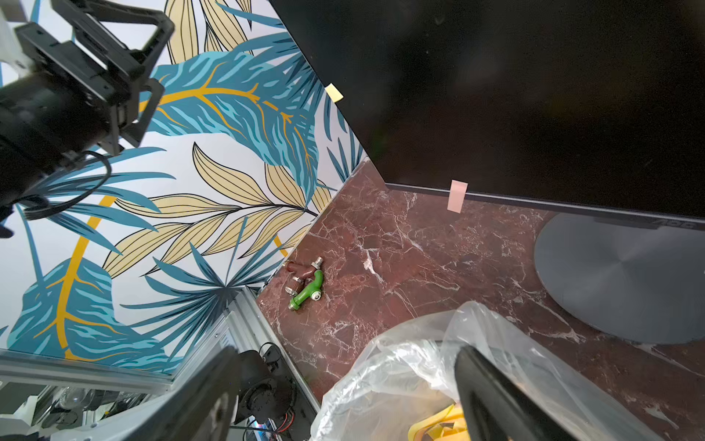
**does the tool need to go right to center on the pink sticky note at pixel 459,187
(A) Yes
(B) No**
A

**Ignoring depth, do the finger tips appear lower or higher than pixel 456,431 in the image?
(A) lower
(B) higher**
B

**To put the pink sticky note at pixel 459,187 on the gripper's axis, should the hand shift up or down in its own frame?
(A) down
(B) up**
A

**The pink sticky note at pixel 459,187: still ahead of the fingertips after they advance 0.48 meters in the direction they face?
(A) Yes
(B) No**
B

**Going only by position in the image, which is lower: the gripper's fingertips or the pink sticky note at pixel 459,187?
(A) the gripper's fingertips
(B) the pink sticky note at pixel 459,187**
A

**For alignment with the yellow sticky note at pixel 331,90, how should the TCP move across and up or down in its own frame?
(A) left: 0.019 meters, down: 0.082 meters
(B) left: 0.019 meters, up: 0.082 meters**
B

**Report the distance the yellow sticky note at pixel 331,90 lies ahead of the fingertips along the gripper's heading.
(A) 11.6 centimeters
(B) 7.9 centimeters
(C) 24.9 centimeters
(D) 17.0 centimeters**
C

